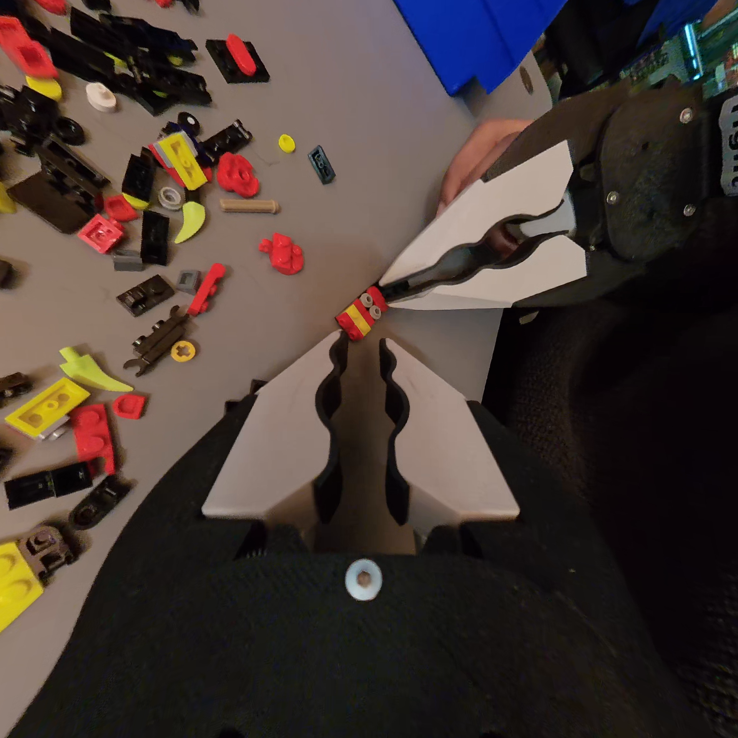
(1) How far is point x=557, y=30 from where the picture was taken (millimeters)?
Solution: 1567 millimeters.
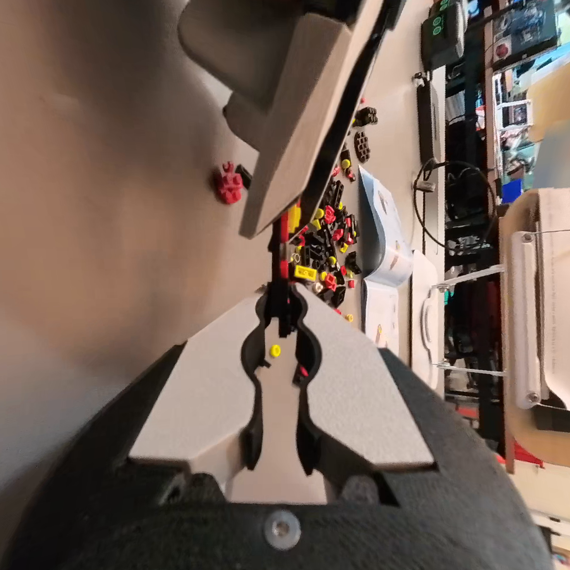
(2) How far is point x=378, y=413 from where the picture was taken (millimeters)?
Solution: 71 millimeters.
